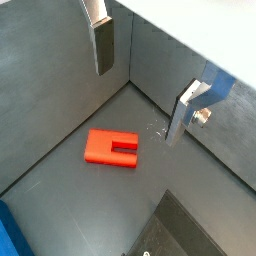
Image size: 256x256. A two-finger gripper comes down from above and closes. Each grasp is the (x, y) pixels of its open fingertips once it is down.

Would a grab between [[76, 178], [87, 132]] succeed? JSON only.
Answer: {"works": false, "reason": "slips"}

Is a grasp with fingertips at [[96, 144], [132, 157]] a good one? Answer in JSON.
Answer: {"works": false, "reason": "too_narrow"}

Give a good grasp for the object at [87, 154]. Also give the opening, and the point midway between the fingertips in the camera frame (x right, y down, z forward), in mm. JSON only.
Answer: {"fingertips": [[109, 174], [117, 130]], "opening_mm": 78, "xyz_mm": [-23, 33, 318]}

